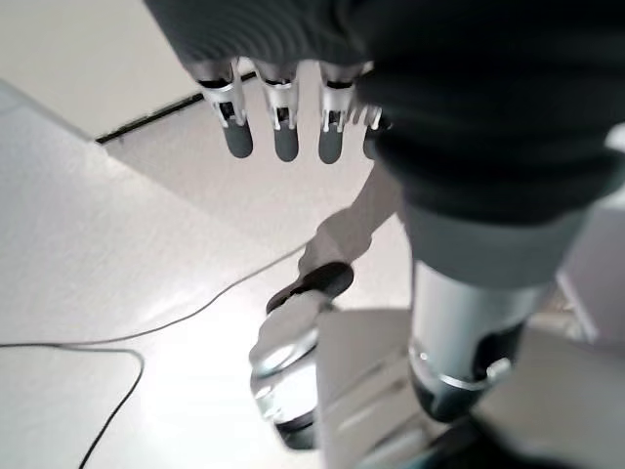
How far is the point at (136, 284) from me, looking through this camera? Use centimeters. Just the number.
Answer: 62.0
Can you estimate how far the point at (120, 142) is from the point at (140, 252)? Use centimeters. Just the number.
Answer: 23.1
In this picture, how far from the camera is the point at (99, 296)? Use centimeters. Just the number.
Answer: 61.6
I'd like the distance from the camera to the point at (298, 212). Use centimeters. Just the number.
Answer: 64.0
